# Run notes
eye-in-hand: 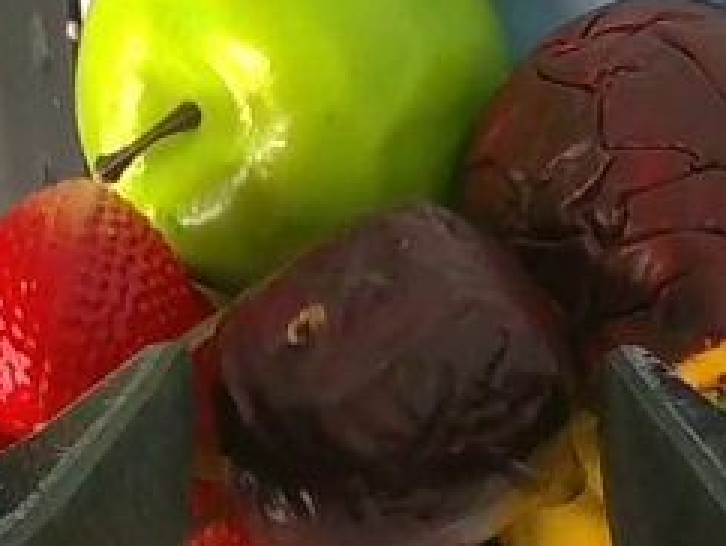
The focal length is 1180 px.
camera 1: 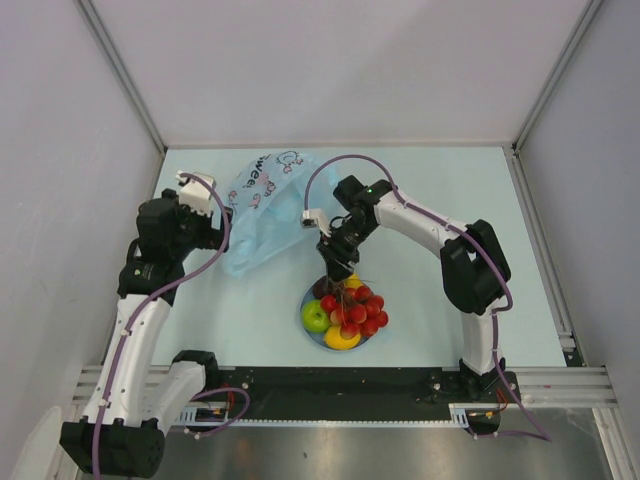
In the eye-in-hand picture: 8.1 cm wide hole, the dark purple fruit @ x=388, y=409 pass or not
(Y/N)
Y
